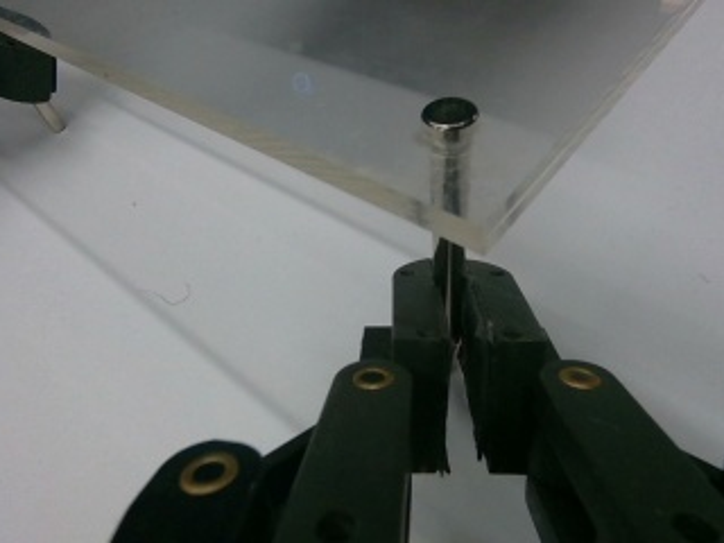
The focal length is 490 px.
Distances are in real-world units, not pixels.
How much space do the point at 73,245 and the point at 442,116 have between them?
0.15m

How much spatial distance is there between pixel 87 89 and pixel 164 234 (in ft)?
0.41

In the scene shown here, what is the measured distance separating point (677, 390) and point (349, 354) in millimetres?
77

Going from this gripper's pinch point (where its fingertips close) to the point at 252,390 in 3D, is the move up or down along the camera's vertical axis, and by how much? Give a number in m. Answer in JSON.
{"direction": "down", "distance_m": 0.025}

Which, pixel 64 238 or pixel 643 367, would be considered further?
pixel 64 238

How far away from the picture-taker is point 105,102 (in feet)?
0.78

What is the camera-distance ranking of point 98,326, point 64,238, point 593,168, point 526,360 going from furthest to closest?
point 64,238 → point 98,326 → point 593,168 → point 526,360

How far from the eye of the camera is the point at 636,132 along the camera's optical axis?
14.1cm

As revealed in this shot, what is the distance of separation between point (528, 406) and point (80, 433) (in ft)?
0.41

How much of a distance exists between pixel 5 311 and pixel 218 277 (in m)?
0.08

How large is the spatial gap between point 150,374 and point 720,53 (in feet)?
0.66

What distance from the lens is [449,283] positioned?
9.3cm

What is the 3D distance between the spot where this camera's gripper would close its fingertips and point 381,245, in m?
0.04

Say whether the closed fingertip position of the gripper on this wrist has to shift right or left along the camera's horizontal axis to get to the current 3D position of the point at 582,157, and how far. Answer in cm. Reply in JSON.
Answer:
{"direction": "right", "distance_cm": 4.7}

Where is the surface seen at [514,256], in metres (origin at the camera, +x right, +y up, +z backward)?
(0.042, 0.004, -0.131)

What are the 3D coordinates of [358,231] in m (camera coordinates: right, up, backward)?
(-0.001, 0.012, -0.151)

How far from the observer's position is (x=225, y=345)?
0.467 feet

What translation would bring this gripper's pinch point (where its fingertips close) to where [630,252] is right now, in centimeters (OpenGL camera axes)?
(5.0, 1.1, -1.0)

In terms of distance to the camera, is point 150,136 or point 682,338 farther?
point 150,136

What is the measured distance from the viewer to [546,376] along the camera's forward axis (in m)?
0.07

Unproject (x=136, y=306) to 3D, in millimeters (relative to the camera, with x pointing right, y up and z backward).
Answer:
(-70, -11, -161)

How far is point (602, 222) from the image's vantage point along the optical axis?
0.13 metres

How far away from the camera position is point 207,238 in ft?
0.55

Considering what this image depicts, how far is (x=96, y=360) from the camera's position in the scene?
0.502 ft

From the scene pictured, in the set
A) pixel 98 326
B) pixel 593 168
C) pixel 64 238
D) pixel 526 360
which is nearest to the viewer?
pixel 526 360

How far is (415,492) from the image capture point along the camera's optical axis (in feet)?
0.35
